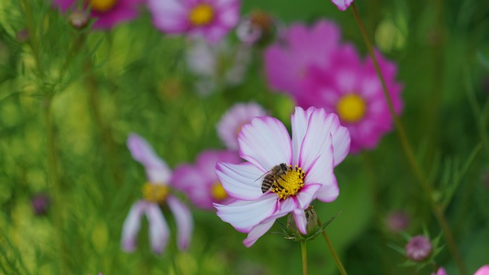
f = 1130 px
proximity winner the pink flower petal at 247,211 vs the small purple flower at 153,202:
pink flower petal
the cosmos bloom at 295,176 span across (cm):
5.4
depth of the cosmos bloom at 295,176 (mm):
404
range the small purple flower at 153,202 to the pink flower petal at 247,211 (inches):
5.4
